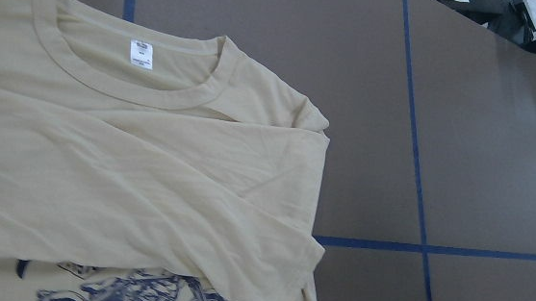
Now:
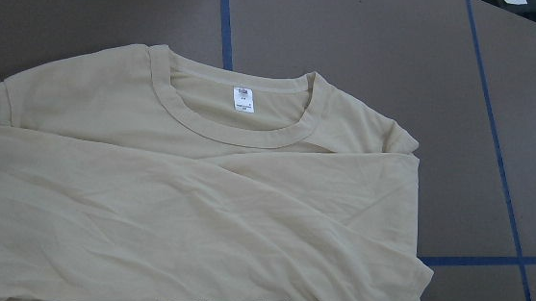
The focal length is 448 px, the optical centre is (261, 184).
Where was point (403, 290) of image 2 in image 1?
[293, 266]
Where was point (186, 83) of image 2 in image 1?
[75, 28]
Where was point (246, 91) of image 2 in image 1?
[146, 46]
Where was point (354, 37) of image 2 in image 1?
[276, 6]
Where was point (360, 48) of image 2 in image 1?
[281, 19]
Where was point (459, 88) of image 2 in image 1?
[382, 73]
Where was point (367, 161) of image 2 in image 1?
[272, 134]
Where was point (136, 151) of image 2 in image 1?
[5, 93]
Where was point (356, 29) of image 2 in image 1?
out of view
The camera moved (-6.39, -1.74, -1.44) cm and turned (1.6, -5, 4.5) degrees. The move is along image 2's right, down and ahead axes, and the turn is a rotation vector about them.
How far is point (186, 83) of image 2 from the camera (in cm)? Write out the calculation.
In image 1: (75, 28)
Lens distortion: small
With the camera's turn undone = (75, 28) rotated by (-1.6, 5, -4.5) degrees = (110, 60)
Parallax in x = 110 - 186 = -76 px
Pixels from centre = 110 - 261 = -151 px
Depth = (focal length * move right - pixels from centre * move ahead) / parallax = (448 * (-6.39) - (-151) * (-1.44)) / (-76) = (-2862.72 - 217.44) / (-76) = -3080.16 / (-76) = 40.5 cm
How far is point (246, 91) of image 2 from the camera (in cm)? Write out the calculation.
In image 1: (146, 46)
Lens distortion: small
With the camera's turn undone = (146, 46) rotated by (-1.6, 5, -4.5) degrees = (178, 70)
Parallax in x = 178 - 246 = -68 px
Pixels from centre = 178 - 261 = -83 px
Depth = (focal length * move right - pixels from centre * move ahead) / parallax = (448 * (-6.39) - (-83) * (-1.44)) / (-68) = (-2862.72 - 119.52) / (-68) = -2982.24 / (-68) = 43.9 cm
